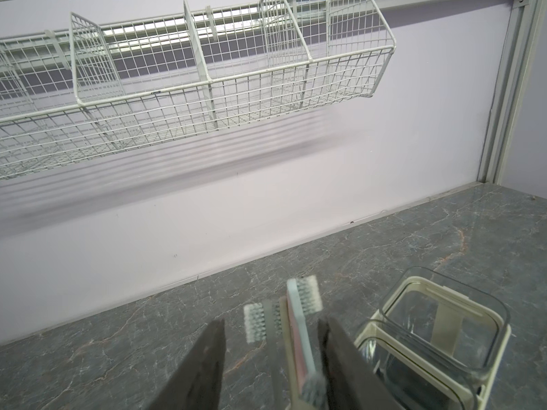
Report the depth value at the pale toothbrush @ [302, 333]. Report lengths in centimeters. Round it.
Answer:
9
